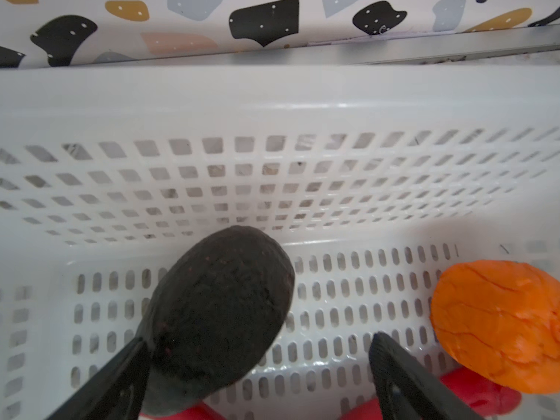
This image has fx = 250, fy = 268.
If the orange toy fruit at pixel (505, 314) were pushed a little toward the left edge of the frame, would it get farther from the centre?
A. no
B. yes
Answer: A.
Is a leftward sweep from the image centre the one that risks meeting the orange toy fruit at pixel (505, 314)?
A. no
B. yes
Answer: A.
